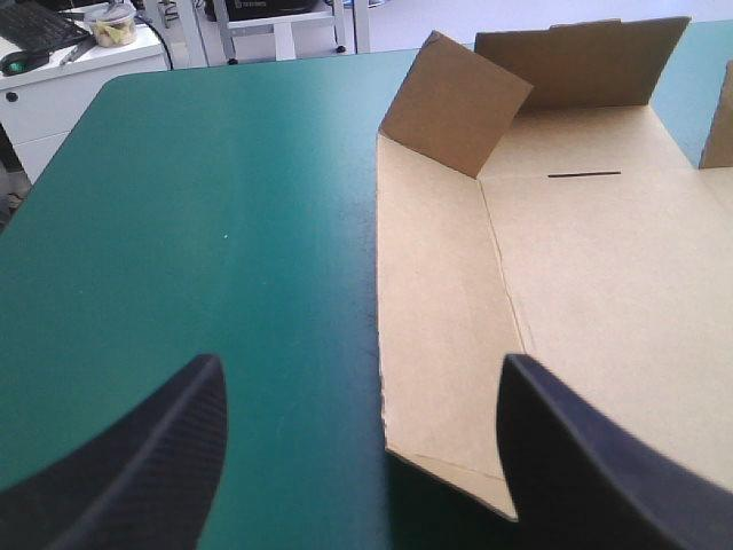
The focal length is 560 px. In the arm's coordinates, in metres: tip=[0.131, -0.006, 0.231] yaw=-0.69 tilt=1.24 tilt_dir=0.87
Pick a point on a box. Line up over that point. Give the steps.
Box: pixel (551, 229)
Where the gripper would land: below the image
Offset right in the image ~ 0.145 m
Offset up in the image ~ 0.264 m
Image right, in the arm's axes = (cos(yaw), sin(yaw)) = (cos(-0.69), sin(-0.69)) = (0.771, -0.637)
Image up, in the arm's axes = (-sin(yaw), cos(yaw)) = (0.637, 0.771)
Move = offset right * image right + offset up * image up = 0.145 * (0.771, -0.637) + 0.264 * (0.637, 0.771) = (0.280, 0.111) m
New position = tip + move = (0.131, -0.006) + (0.280, 0.111) = (0.411, 0.105) m
Distance to move = sqrt(0.280**2 + 0.111**2) = 0.301 m
Lined up before moving (within 0.02 m)? 0.301 >= 0.02, so no
